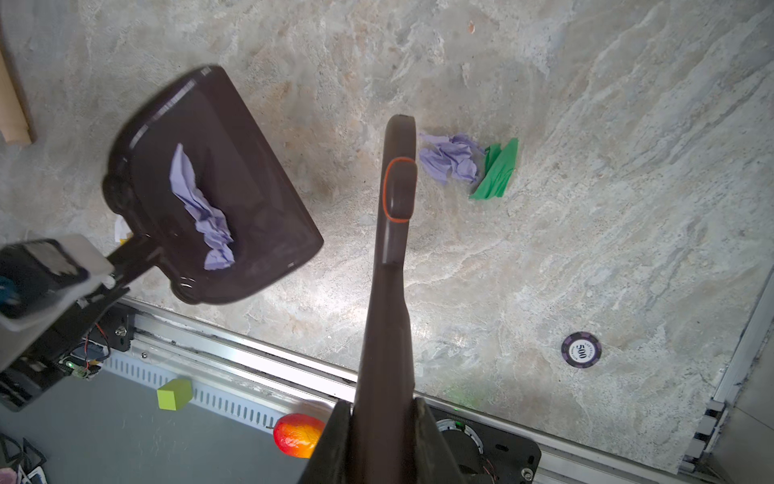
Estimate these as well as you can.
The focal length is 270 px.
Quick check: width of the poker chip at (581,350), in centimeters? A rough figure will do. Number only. 4
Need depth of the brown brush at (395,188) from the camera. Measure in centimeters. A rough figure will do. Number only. 12
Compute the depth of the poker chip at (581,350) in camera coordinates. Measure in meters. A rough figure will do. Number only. 0.31
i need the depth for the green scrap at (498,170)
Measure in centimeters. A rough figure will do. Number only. 28
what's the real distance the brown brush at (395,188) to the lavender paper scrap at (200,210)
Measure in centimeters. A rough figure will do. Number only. 19
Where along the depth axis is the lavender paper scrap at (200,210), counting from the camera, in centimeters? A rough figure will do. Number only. 23
